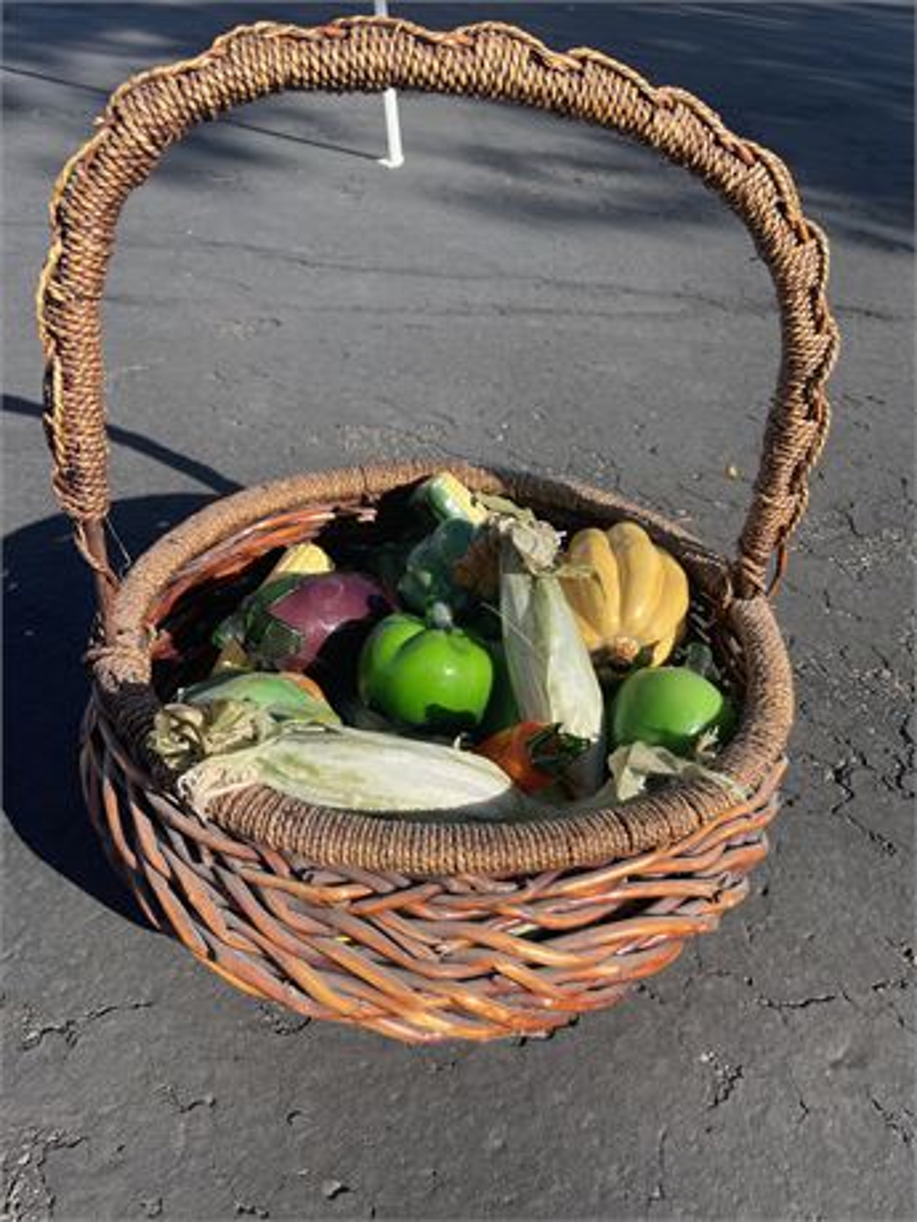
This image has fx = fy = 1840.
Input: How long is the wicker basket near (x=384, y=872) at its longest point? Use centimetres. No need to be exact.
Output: ~50 cm
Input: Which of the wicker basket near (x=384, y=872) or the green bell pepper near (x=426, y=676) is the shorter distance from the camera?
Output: The wicker basket
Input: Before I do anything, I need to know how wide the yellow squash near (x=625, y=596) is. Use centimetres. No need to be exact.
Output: ~9 cm
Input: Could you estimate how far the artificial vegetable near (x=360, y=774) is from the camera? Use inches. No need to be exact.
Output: ~36 in
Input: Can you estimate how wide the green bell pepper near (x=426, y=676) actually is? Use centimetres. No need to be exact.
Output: ~7 cm
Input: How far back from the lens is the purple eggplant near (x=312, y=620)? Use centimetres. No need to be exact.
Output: ~107 cm
